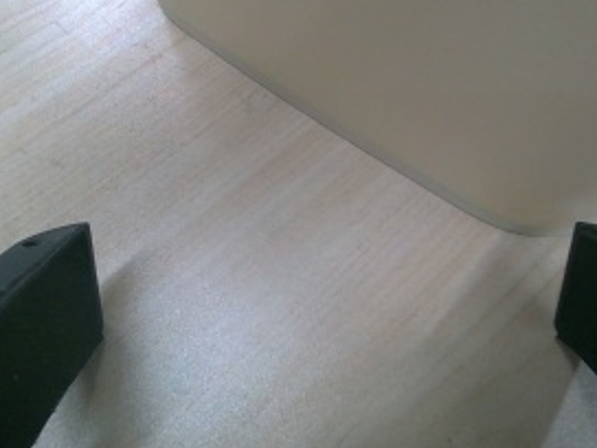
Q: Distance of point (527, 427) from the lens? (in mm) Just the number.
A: 91
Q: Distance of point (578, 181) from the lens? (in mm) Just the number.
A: 76
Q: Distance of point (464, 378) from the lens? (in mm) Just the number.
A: 94
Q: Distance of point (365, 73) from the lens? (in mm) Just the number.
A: 85
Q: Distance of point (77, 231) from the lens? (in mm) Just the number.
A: 78
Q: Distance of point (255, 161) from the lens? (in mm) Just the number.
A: 113
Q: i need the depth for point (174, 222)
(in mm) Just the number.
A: 105
